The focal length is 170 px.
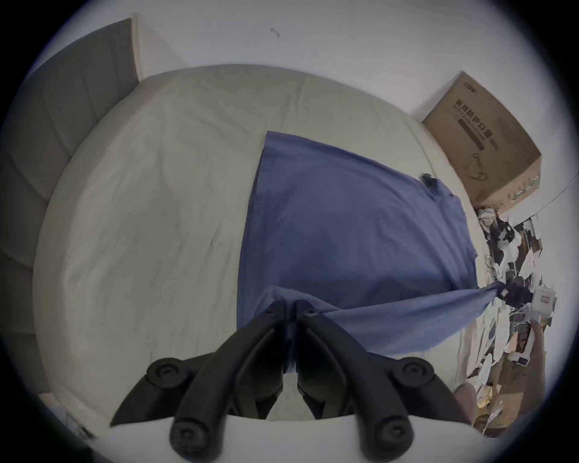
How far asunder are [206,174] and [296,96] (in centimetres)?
35.7

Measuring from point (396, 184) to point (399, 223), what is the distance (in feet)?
0.357

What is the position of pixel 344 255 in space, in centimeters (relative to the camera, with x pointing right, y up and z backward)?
(7.1, -3.0, -21.6)

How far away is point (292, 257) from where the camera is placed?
0.670 feet

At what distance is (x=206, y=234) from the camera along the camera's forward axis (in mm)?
191

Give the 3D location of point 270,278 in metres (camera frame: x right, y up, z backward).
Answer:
(-0.022, -0.052, -0.188)

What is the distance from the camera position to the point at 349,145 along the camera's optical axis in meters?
0.325

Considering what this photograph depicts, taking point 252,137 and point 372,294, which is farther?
point 252,137

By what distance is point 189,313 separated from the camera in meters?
0.153

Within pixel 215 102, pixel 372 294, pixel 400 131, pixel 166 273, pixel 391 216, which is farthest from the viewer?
pixel 400 131

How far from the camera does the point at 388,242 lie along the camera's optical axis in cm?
23.5

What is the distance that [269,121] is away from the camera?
0.300 m

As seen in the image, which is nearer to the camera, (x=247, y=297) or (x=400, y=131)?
(x=247, y=297)

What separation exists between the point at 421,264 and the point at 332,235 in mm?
171

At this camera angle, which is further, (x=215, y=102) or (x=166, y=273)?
(x=215, y=102)

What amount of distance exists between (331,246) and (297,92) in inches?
17.90

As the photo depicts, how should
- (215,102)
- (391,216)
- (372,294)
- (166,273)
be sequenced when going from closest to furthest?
(166,273) → (372,294) → (391,216) → (215,102)

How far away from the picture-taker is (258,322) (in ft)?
0.269

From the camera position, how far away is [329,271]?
207 mm

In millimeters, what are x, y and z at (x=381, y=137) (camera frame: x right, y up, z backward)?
(256, 265, -388)

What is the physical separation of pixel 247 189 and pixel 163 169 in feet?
0.480

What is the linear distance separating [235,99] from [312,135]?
0.698 ft

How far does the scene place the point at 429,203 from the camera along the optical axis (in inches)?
12.50
